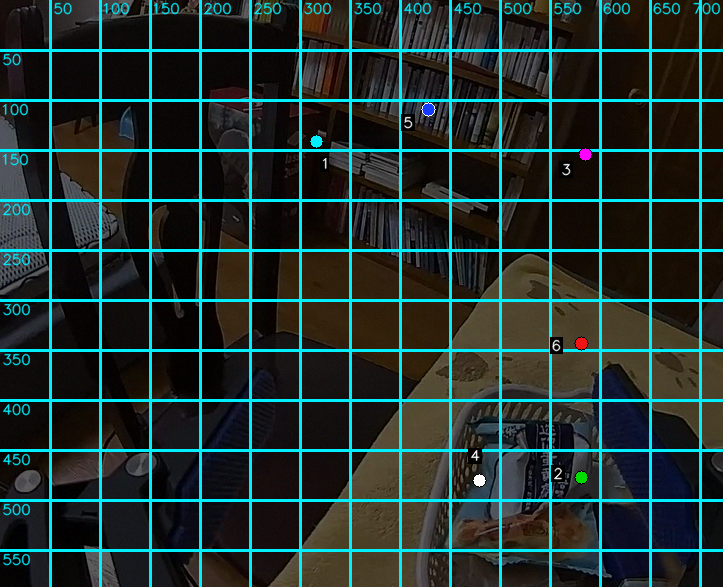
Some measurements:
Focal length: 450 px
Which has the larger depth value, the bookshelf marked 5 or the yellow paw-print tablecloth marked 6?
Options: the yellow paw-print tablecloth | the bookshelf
the bookshelf
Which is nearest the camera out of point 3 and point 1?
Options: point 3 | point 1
point 3
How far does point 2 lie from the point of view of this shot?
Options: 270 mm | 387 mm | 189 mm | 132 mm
189 mm
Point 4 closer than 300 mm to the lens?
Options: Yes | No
Yes
